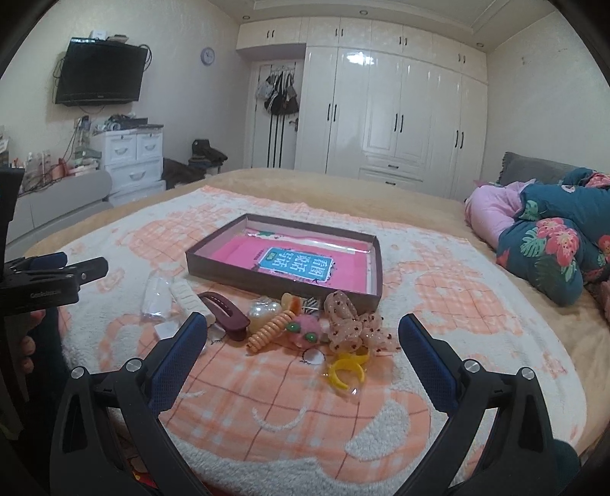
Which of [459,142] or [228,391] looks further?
[459,142]

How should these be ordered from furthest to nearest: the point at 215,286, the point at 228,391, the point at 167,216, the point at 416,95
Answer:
1. the point at 416,95
2. the point at 167,216
3. the point at 215,286
4. the point at 228,391

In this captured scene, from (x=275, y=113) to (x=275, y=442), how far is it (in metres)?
3.56

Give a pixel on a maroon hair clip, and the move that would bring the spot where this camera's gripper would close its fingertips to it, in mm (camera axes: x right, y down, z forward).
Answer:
(225,315), offset (-90, 38, 123)

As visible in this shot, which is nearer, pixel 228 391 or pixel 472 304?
pixel 228 391

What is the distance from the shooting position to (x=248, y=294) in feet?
1.08

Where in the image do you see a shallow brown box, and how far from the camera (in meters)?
(278, 281), 0.313 meters

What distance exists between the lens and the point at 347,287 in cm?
36.8

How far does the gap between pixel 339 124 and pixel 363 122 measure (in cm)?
29.4

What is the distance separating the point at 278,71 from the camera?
2.72 m

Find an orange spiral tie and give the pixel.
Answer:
[269, 330]

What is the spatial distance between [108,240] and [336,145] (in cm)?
264.1

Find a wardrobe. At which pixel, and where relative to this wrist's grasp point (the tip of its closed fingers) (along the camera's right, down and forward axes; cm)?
(400, 115), offset (114.8, -162.6, 210.9)

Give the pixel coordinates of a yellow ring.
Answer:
[343, 372]

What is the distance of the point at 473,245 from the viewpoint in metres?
0.66

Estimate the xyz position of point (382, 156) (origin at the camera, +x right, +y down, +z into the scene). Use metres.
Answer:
(0.937, -1.111, 2.500)

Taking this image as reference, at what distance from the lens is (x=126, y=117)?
112.6 centimetres

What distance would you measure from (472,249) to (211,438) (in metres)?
0.79

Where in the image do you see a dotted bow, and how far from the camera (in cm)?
(351,324), 22.5 cm

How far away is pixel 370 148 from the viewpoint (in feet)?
8.20

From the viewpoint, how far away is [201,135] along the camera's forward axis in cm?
232.3

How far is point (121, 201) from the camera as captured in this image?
3.934ft

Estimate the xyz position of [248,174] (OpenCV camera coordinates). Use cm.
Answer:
(-33.4, -46.9, 137.1)
